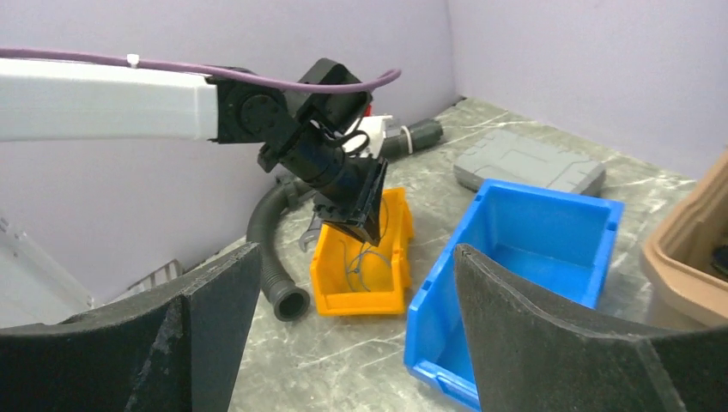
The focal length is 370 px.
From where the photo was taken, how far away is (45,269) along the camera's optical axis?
322 mm

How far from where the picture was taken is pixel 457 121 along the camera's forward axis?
30.91 inches

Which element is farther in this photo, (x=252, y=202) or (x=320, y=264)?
(x=252, y=202)

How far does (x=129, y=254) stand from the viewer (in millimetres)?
664

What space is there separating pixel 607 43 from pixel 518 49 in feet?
0.544

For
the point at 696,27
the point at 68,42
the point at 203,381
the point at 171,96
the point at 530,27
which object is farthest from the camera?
the point at 530,27

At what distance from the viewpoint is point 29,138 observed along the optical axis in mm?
265

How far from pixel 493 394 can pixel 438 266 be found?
0.985ft

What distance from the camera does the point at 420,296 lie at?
0.379 meters

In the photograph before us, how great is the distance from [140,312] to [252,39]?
619 mm

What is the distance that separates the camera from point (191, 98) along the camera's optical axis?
0.307 meters

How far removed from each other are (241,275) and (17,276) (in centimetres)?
30.5

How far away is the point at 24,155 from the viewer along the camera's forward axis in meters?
0.524

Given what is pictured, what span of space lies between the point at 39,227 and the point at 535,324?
742 millimetres

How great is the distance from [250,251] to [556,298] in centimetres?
9.9

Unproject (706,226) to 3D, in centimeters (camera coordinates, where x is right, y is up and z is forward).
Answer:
(28.5, -1.8, 31.2)

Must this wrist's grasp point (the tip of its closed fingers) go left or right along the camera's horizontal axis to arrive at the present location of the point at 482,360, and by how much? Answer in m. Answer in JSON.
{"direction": "right", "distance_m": 0.039}

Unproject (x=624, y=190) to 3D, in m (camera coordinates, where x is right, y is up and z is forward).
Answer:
(0.369, 0.021, 0.536)

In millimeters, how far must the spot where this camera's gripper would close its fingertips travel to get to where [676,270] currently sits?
250

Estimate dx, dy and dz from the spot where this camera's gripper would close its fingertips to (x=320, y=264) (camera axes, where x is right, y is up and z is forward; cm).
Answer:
(-6.2, -6.3, 35.8)

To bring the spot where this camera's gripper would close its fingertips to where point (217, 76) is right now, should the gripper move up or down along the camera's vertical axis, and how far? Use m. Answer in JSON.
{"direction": "up", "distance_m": 0.128}

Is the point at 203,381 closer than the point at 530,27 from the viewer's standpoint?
Yes

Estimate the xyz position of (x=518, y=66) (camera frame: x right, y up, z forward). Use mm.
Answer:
(273, 254, 682)

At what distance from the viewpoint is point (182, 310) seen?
8.7cm

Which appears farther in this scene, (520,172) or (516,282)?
(520,172)

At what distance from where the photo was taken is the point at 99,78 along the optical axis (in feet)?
0.892

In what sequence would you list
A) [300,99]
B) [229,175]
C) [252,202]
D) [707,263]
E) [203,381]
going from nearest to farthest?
[203,381]
[300,99]
[707,263]
[229,175]
[252,202]
